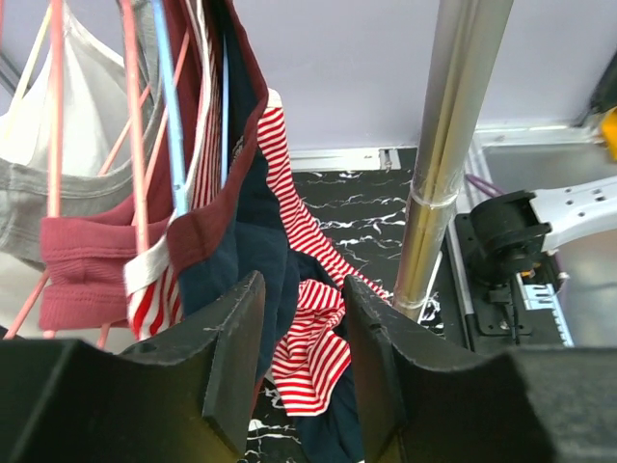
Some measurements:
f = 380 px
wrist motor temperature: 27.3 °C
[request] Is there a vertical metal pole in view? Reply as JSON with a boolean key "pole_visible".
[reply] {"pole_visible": true}
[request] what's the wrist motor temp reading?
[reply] 27.3 °C
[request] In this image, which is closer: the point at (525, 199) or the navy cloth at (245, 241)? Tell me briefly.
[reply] The closer one is the navy cloth at (245, 241).
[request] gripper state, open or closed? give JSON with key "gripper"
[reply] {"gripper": "open"}
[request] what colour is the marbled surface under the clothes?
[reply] It's black with white veining.
